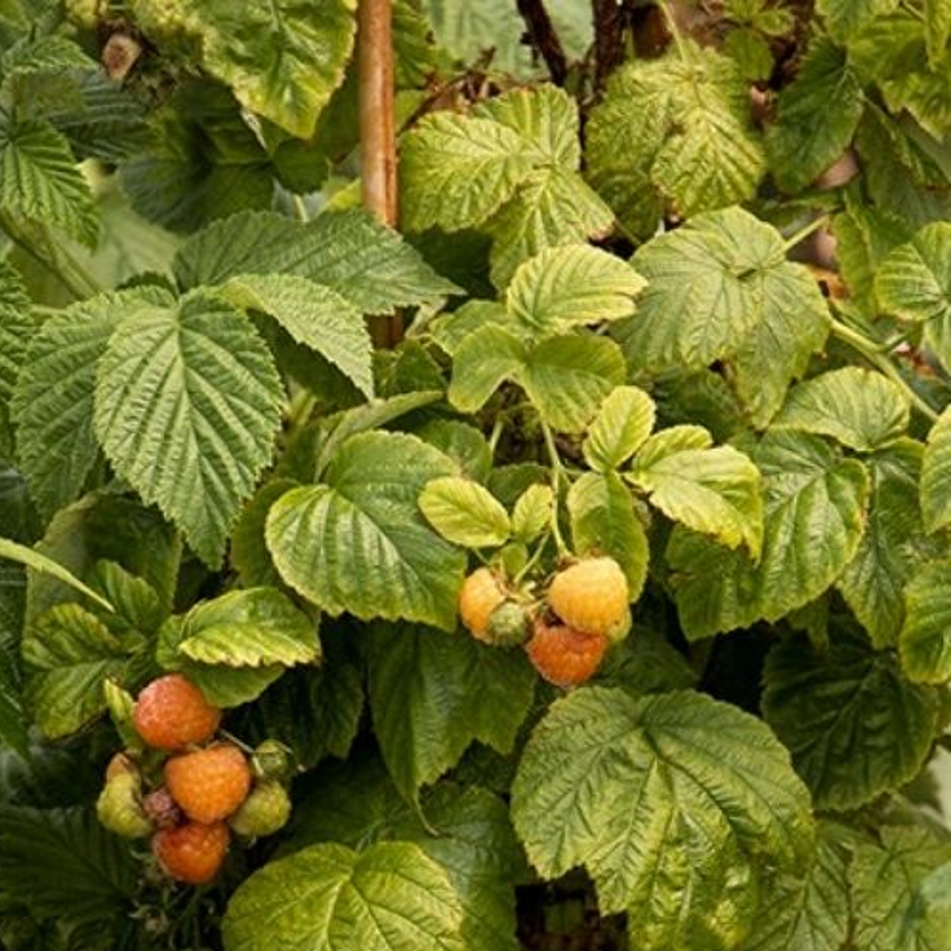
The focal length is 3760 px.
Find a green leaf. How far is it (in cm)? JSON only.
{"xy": [661, 818], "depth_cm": 89.7}
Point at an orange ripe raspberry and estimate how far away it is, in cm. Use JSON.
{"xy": [174, 715], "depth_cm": 88.9}
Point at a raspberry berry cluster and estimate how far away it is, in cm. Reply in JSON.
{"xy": [191, 783], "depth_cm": 88.6}
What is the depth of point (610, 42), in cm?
100.7
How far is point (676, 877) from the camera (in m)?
0.893
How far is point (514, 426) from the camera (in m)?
0.954
